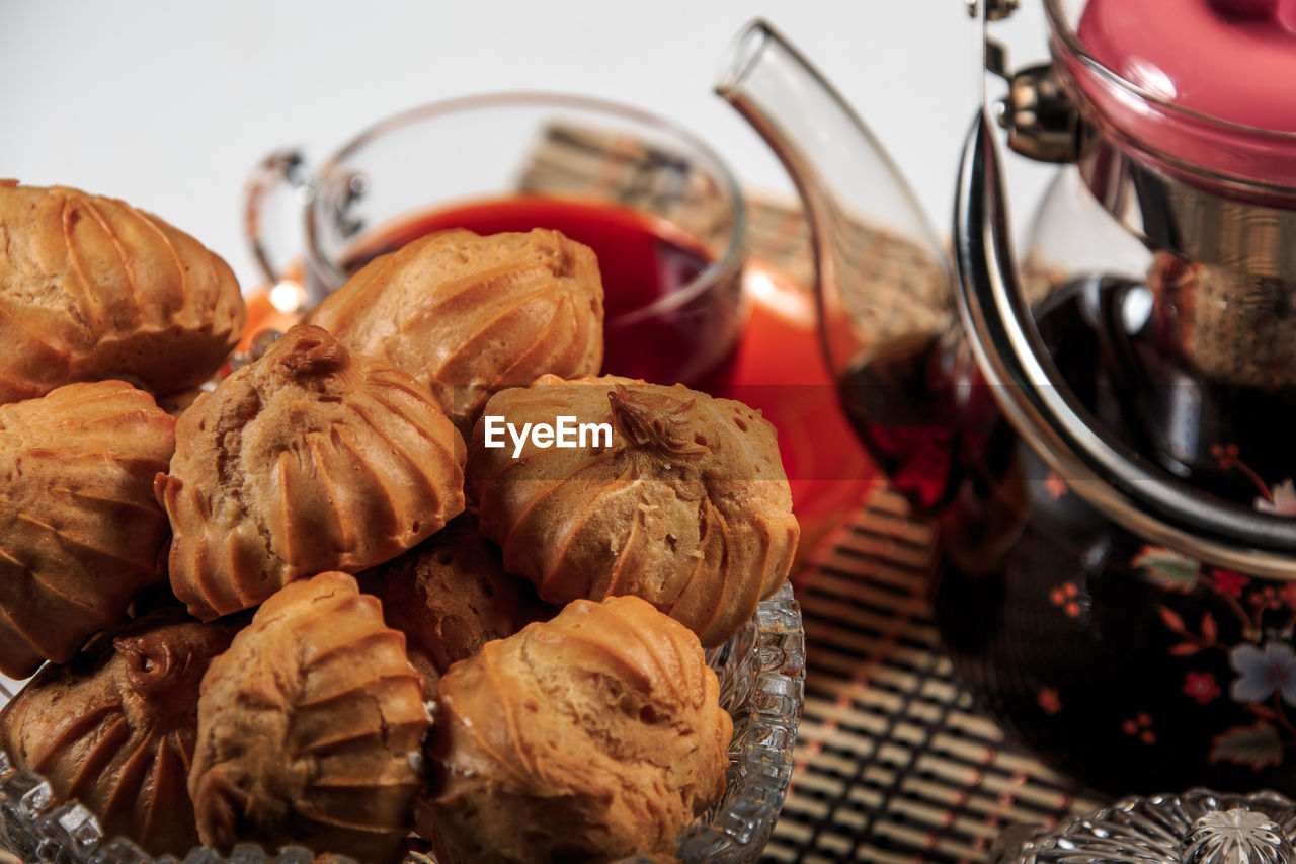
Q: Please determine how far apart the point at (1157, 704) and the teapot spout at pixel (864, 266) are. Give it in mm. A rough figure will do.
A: 123 mm
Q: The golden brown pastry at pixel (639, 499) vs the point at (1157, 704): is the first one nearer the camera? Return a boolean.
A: True
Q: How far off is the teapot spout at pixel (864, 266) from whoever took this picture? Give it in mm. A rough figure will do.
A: 480 mm
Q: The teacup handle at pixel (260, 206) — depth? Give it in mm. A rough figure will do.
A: 531 mm
